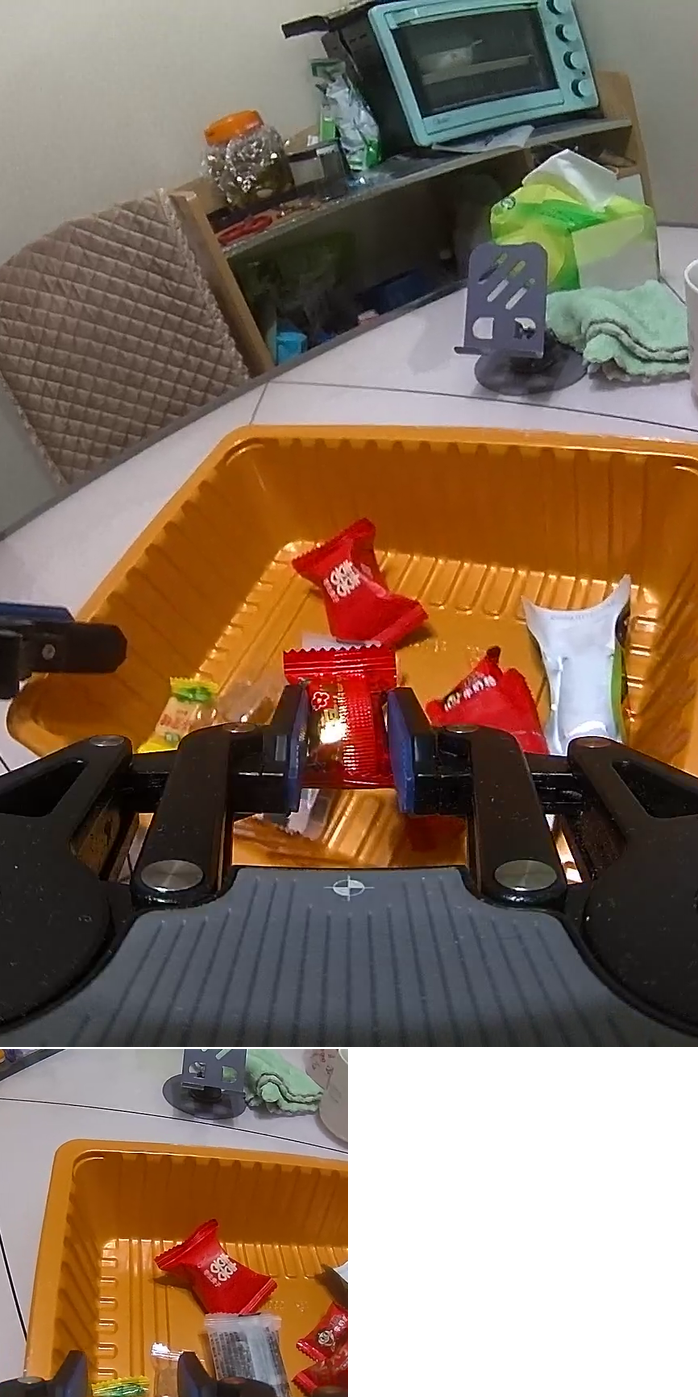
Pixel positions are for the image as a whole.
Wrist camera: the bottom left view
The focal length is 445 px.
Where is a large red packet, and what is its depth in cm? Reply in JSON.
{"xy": [217, 1269], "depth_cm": 26.5}
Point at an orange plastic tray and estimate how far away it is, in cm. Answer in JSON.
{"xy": [63, 1257], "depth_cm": 22.1}
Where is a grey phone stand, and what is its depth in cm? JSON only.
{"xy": [208, 1067], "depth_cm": 38.2}
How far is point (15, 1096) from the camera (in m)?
0.418
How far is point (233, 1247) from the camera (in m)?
0.316
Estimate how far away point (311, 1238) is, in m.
0.319
